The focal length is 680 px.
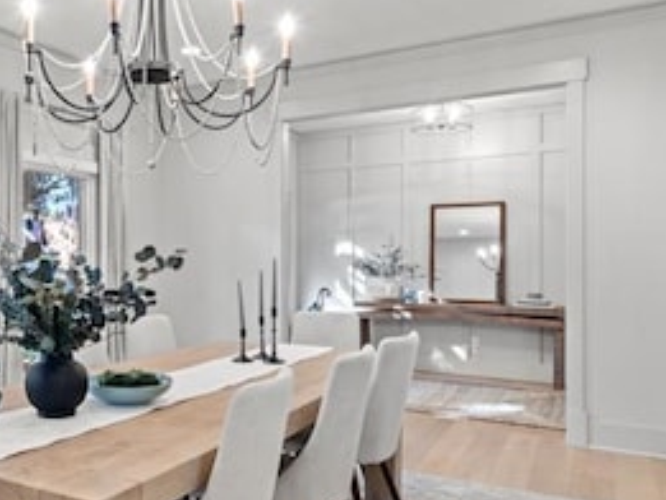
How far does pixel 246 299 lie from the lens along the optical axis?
567 centimetres

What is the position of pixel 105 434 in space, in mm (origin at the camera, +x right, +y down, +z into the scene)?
(-622, 507, 1766)

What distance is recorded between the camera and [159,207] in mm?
5816

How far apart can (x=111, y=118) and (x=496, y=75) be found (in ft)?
9.44

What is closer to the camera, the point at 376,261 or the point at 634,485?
the point at 634,485

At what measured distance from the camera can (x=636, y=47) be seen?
191 inches

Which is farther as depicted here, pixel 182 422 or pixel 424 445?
pixel 424 445

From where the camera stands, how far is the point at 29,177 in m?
4.62

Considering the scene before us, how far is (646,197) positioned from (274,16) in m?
2.55

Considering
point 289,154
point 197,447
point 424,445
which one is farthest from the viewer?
point 289,154

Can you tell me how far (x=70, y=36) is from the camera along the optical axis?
442 cm

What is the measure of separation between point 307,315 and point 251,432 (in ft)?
8.13

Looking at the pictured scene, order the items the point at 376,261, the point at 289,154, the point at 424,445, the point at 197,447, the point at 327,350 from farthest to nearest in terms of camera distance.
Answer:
the point at 376,261 → the point at 289,154 → the point at 424,445 → the point at 327,350 → the point at 197,447

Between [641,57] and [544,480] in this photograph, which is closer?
[544,480]

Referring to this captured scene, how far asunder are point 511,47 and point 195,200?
2598 millimetres

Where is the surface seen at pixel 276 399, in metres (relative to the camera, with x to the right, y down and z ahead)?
(-0.15, 0.37, 1.71)

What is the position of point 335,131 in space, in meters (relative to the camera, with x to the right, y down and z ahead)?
(-0.06, -1.30, 7.80)

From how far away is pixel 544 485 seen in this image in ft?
13.2

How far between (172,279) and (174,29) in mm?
2251

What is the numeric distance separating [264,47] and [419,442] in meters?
2.93

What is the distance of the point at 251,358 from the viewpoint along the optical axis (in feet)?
10.3

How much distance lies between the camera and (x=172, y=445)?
1714 mm

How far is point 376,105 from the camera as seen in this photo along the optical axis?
5.32 metres
